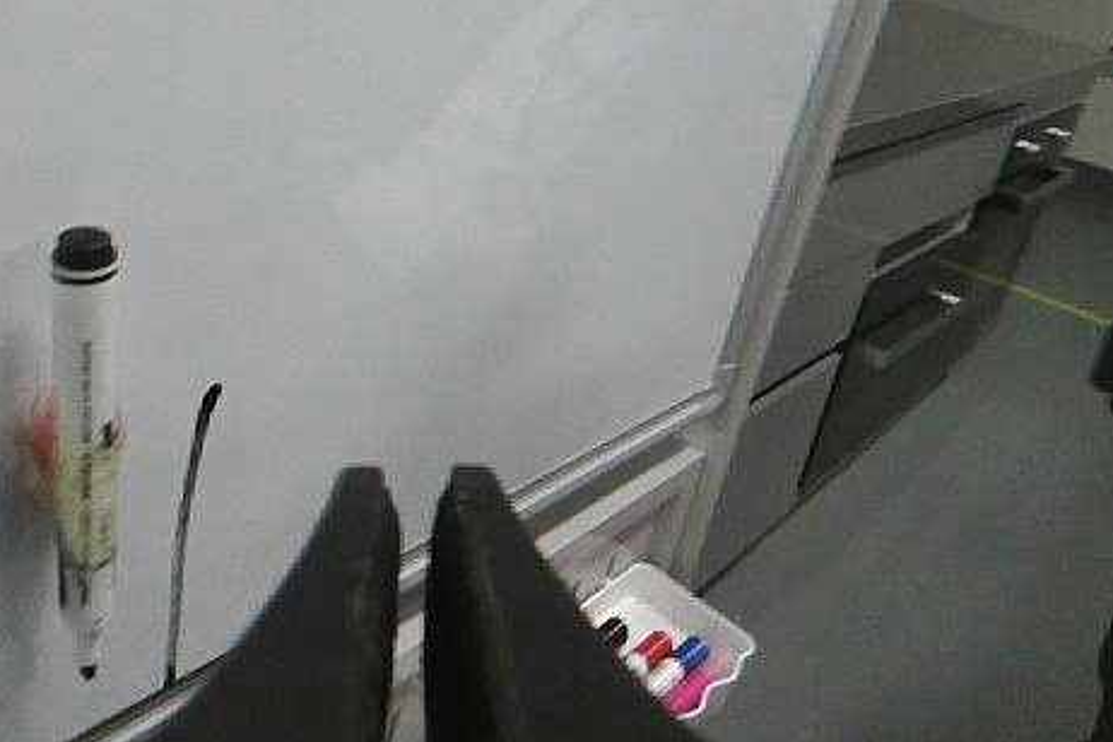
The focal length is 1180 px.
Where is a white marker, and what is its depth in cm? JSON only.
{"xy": [85, 263], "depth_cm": 27.6}
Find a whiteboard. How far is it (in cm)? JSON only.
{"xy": [410, 3], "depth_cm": 36.2}
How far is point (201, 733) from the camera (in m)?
0.07
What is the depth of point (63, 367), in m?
0.29
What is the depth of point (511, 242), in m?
0.46
